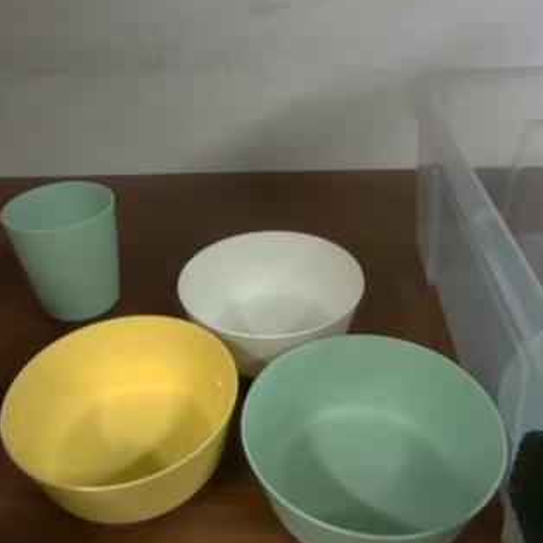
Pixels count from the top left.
Q: Next, the distance between the yellow bowl at (120, 396) and the container at (374, 438). Answer in inches. Number only.
A: 5.6
Q: What gripper opening do I need for the yellow bowl? Answer in inches. Number only.
A: 4.1
Q: How far is the container at (374, 438) from where the picture was taken? Answer in inches. Number only.
A: 12.0
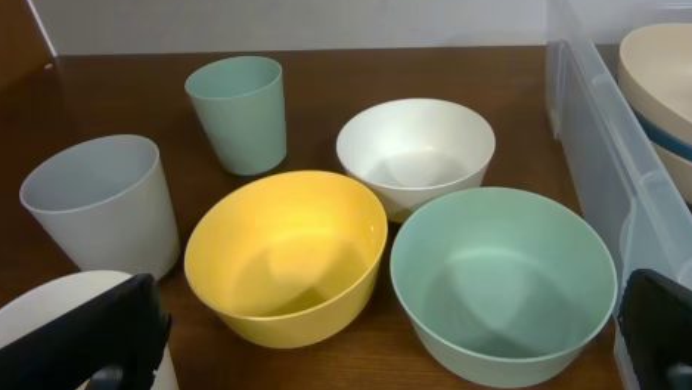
Q: How far is the yellow bowl from where the picture was taken? Answer in inches. Number only.
A: 12.3
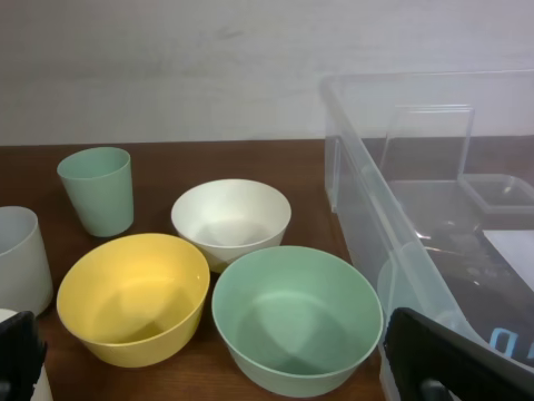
Q: How far is the container at (297, 312) from where the picture was taken? Answer in inches. Number only.
A: 12.0
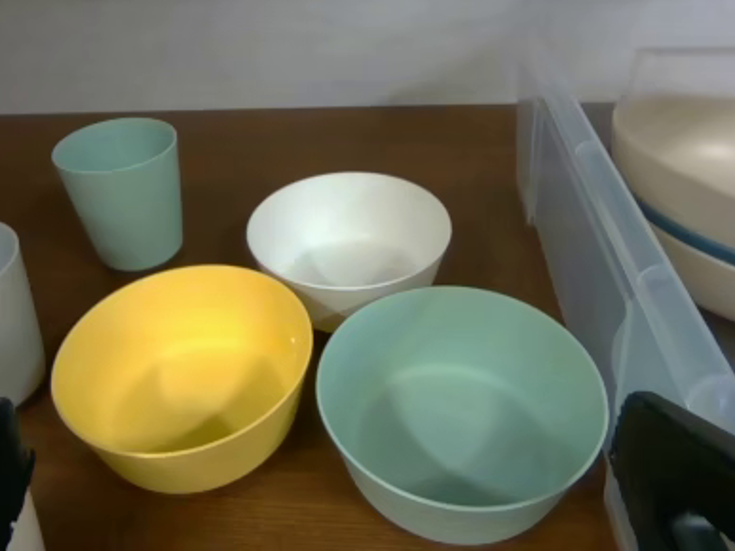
Q: How far is the yellow bowl from where the picture was taken? Answer in inches. Number only.
A: 12.2
